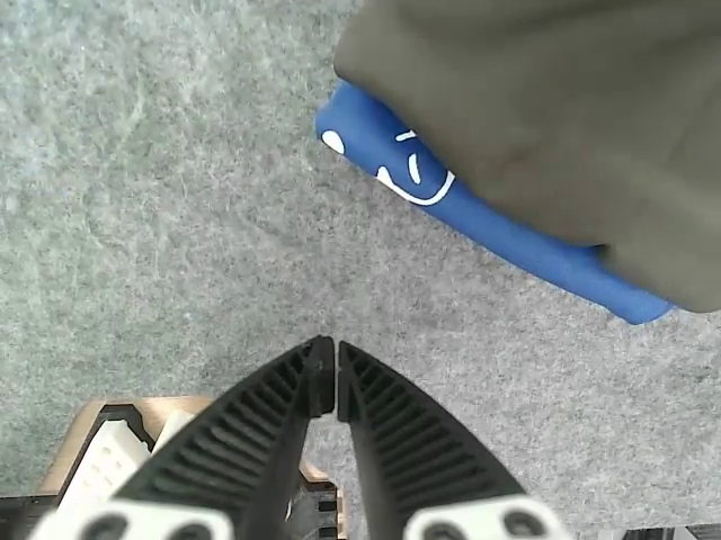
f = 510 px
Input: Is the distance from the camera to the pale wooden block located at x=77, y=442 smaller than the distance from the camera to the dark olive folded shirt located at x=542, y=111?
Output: Nope.
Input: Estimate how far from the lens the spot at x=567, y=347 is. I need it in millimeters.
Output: 261 mm.
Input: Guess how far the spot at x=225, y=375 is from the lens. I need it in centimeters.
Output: 24.8 cm.
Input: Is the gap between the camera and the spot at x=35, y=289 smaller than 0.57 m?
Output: Yep.
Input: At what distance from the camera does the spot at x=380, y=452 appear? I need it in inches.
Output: 3.7 in.
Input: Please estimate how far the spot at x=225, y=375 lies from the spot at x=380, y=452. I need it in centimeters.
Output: 17.1 cm.
